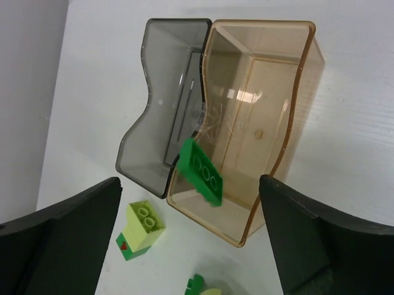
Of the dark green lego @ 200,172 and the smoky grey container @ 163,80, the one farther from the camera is the smoky grey container.
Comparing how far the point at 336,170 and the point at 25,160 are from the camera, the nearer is the point at 336,170.
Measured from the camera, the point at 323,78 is 20.1 centimetres away.
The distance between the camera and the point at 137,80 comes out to 34.2 centimetres.
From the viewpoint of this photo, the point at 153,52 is 25.0 centimetres away.
